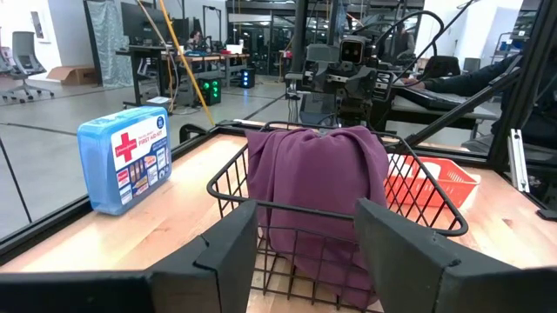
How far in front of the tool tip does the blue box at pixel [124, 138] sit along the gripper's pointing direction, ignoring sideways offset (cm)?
Roughly 28.1 cm
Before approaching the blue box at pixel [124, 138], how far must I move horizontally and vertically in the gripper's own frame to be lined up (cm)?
Left by 22.9 cm, then down by 5.1 cm
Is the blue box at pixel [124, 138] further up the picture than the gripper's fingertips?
Yes
